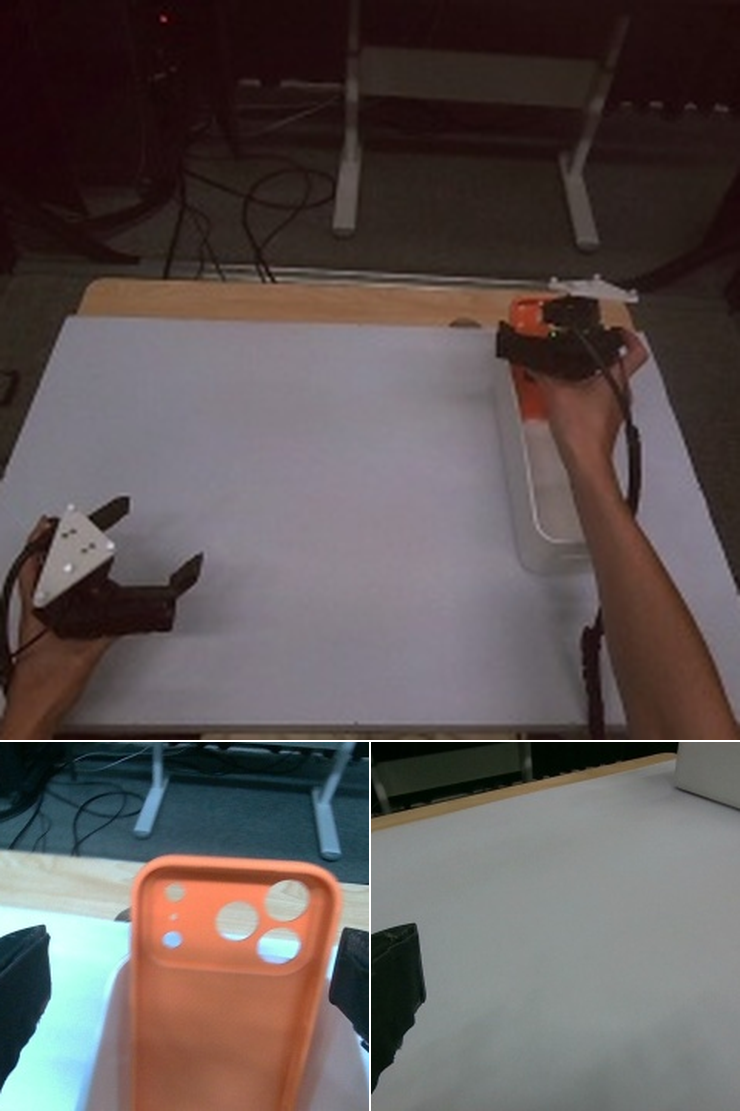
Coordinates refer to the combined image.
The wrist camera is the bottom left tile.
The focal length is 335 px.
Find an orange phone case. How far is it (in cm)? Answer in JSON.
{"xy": [234, 1002], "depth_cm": 13.8}
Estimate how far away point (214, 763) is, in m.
1.732
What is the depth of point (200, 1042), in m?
0.145
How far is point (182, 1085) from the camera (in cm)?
15.2
